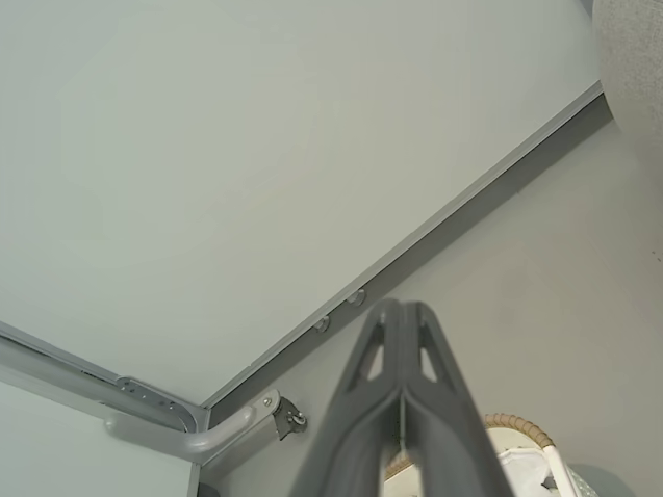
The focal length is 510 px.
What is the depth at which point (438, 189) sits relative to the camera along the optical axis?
0.76m

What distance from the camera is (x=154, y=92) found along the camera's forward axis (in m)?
0.66

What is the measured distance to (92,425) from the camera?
2.674 feet

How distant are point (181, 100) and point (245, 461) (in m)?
0.64

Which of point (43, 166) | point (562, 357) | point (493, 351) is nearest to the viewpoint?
point (562, 357)

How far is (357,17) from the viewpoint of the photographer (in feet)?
2.03

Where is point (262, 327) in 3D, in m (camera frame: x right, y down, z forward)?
(-0.117, 0.137, 0.899)

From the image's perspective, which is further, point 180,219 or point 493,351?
point 180,219

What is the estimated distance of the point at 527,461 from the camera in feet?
1.42

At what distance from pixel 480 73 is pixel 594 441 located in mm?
465

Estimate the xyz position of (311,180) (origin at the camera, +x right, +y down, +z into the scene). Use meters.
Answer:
(-0.026, -0.097, 0.741)

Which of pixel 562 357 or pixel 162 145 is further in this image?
pixel 162 145

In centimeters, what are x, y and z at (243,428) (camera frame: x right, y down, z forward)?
(-14.6, 30.1, 85.4)

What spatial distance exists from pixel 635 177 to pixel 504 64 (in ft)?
0.73

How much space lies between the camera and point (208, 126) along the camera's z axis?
690 millimetres

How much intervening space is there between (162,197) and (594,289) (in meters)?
0.58

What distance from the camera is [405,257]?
913 mm

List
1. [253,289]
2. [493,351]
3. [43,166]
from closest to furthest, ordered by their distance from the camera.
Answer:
[493,351] < [43,166] < [253,289]

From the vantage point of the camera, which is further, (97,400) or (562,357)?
(97,400)

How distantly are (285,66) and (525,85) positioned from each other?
31.5 cm

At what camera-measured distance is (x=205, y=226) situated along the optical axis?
777 millimetres

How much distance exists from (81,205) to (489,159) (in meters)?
0.58

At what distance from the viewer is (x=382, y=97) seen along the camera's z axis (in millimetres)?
673
